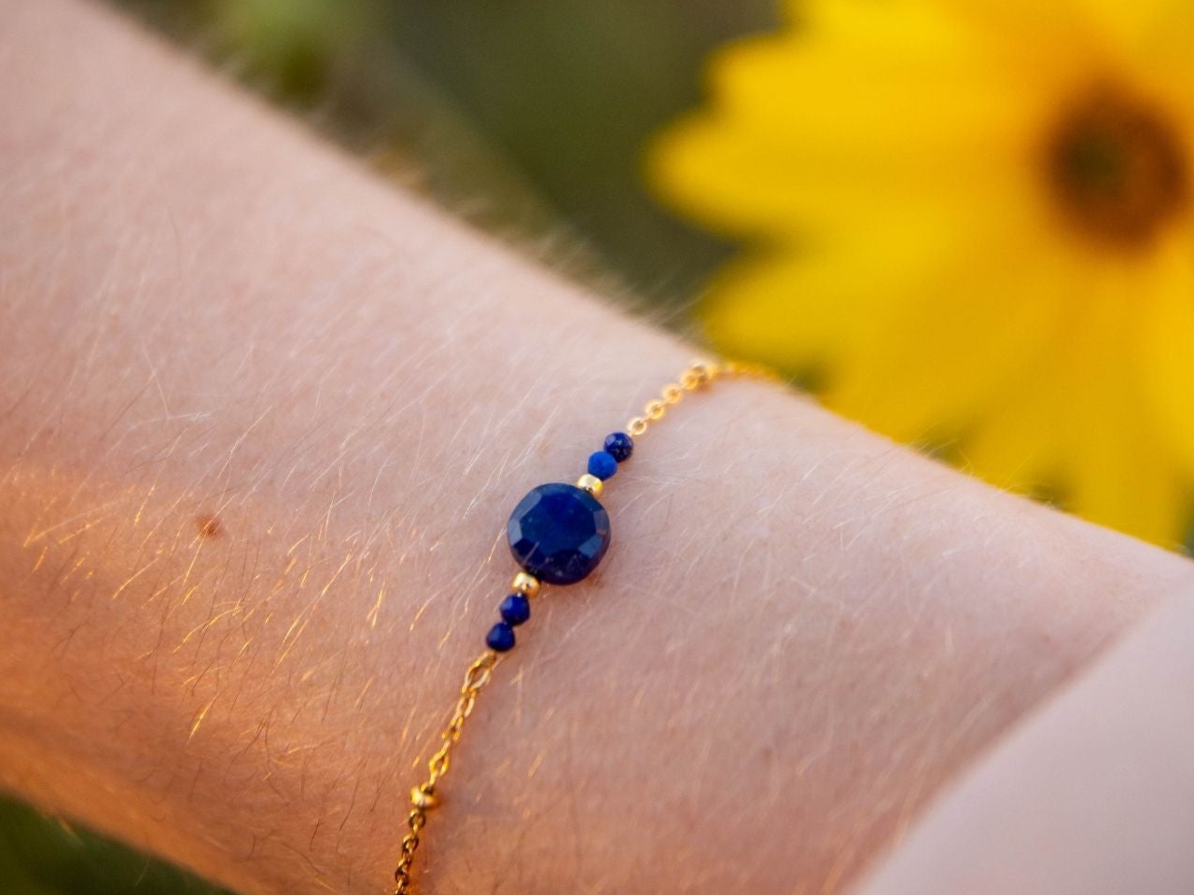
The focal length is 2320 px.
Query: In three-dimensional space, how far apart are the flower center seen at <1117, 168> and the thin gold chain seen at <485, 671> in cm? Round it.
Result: They're about 8 centimeters apart.
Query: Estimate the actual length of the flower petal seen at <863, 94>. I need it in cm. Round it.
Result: I'd say 3 centimeters.
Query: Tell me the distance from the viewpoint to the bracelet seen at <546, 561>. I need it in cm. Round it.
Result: Around 18 centimeters.
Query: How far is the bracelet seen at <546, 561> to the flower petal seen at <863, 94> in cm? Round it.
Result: Looks like 6 centimeters.
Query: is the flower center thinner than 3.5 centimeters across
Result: yes
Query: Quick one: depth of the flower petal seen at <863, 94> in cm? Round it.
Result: I'd estimate 22 centimeters.
